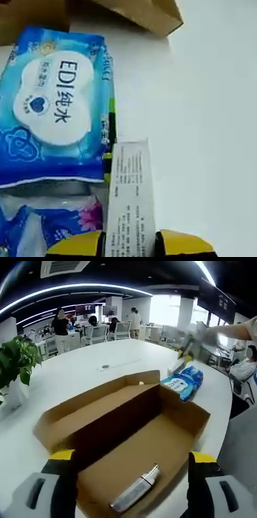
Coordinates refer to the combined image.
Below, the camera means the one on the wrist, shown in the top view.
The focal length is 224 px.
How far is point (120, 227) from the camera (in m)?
0.115
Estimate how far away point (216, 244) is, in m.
0.203
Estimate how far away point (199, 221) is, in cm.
21.1
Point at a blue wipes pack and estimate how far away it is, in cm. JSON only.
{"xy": [49, 105], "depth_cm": 19.2}
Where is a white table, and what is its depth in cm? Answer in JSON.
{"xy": [214, 116], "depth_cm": 26.6}
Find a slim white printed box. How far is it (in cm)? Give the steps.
Pixel: (130, 211)
Edges: (107, 219), (154, 219)
Apparent size = 154 - 107 = 47 px
True size ~ 2.6 cm
Distance from the camera = focal length * true size / apparent size = 224 * 2.6 / 47 = 12.4 cm
